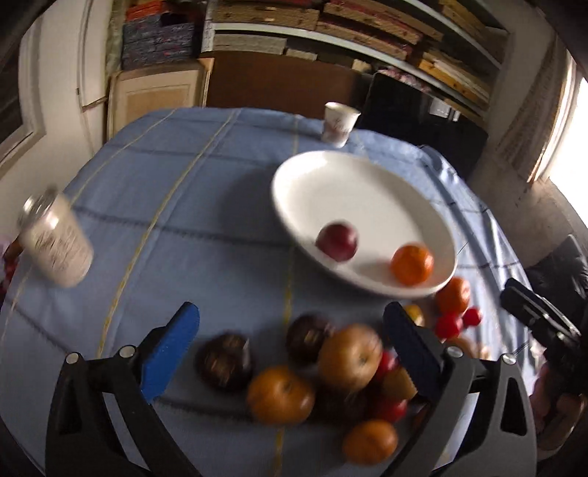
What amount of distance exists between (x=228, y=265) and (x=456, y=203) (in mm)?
463

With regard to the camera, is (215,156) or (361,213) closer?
(361,213)

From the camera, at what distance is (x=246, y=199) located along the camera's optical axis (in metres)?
0.277

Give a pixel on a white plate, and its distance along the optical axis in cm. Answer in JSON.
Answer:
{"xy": [349, 191], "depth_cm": 32.5}

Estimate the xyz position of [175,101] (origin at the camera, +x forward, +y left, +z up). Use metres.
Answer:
(0.929, 0.620, 0.761)

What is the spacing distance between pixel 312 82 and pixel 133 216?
116.7 centimetres

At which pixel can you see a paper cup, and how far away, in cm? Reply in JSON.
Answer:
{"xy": [340, 125], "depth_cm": 40.8}

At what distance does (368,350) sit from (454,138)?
157.0 centimetres

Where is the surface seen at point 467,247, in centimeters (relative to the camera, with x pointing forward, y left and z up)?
(31.5, -31.5, -1.0)

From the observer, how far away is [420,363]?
0.219 ft

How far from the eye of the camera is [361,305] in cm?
20.7

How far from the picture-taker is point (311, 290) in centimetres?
20.9

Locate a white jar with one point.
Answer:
(55,242)

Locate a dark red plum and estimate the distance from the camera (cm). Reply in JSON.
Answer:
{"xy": [337, 242], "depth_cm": 20.2}

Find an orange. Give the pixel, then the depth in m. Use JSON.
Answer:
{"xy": [412, 265], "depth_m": 0.200}

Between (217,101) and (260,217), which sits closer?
(260,217)

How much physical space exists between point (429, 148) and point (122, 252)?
813 mm

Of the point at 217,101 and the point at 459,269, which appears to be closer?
the point at 459,269

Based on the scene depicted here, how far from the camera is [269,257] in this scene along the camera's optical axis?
0.225 m

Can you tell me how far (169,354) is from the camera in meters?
0.073

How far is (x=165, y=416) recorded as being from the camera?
0.109 meters

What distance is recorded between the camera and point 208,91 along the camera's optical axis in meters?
0.974
